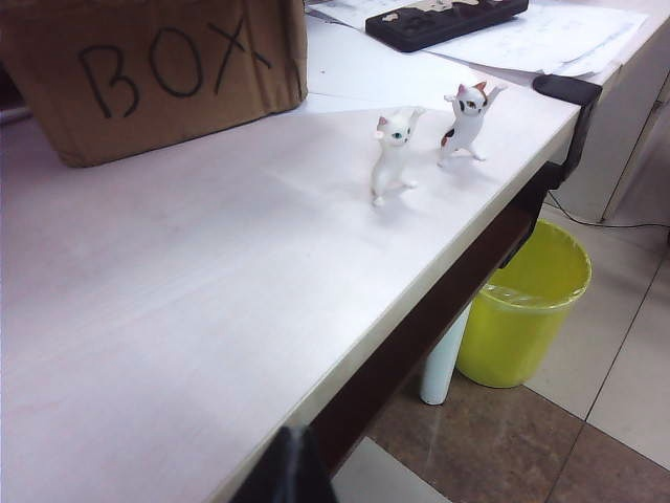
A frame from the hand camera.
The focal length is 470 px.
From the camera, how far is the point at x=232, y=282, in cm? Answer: 25.1 cm.
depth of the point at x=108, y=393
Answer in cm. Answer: 20.6 cm.
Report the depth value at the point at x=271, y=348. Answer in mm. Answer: 220 mm.
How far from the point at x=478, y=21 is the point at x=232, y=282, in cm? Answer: 40.3 cm.
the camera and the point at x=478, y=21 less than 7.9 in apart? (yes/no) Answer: No.
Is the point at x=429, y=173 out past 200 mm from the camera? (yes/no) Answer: Yes.
